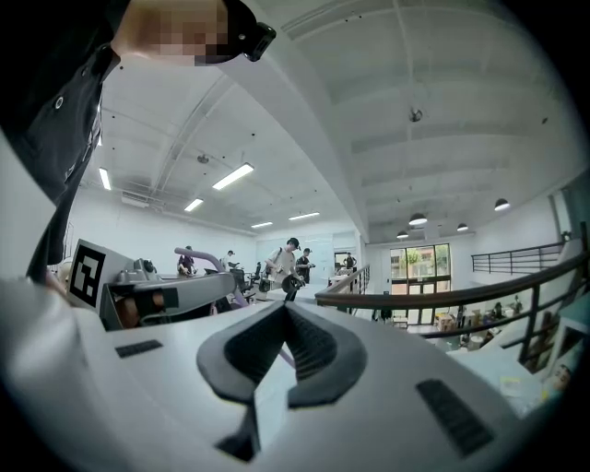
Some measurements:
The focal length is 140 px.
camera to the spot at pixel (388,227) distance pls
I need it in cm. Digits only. 588.6
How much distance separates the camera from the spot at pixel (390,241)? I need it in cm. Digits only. 575.1
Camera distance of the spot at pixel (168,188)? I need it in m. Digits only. 3.674
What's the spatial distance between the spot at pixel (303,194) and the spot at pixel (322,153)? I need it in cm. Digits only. 362.6
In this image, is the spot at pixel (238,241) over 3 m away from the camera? yep
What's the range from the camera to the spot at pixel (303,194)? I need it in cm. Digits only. 469.7
